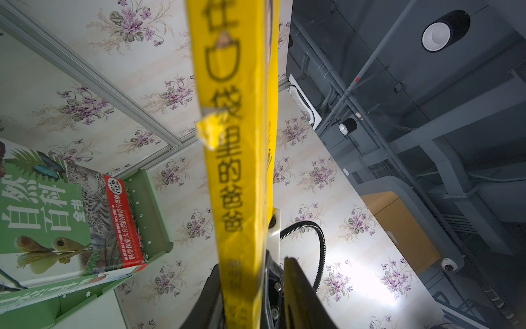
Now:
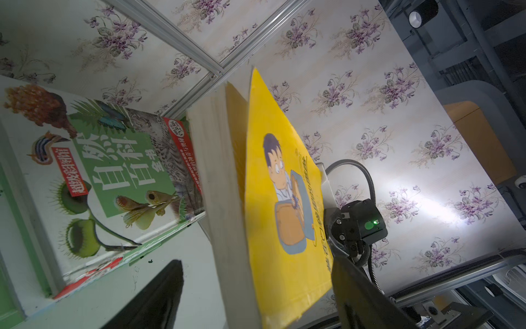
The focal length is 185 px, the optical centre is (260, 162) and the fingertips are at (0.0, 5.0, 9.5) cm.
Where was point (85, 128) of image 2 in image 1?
[15, 172]
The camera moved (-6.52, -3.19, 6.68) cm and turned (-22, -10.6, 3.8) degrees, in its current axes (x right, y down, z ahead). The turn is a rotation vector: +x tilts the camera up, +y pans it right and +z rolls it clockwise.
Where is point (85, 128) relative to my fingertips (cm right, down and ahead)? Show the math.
Same point in image 1: (15, 172)
Lens distortion: small, but non-square pixels can throw off triangulation
Depth by eye ~ 19.9 cm
Right of the camera ~ -18.9 cm
Down from the camera ~ -3.4 cm
Offset = (right, down, depth) - fingertips = (-18.9, -3.4, 19.9) - (0.0, 5.0, 9.5) = (-18.9, -8.4, 10.4) cm
Would closing now pinch that exact spot? no
